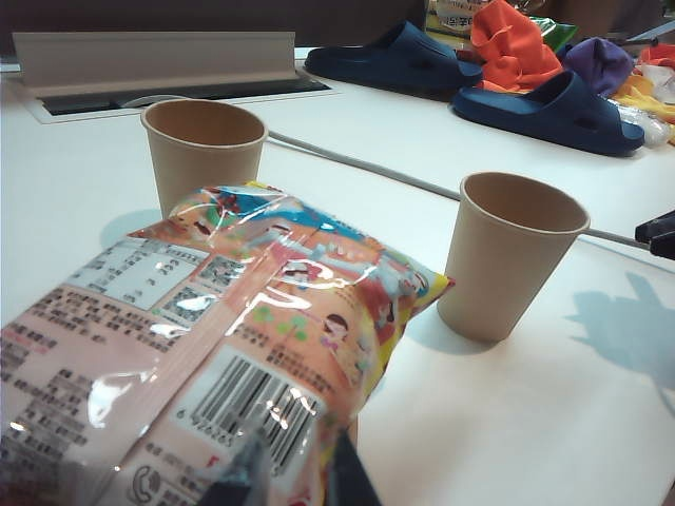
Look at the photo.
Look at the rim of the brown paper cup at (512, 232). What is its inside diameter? 7.0cm
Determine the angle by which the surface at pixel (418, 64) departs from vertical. 10°
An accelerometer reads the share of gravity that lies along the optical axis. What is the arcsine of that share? 35°
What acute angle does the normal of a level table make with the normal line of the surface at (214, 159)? 77°
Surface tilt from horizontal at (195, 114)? 72°
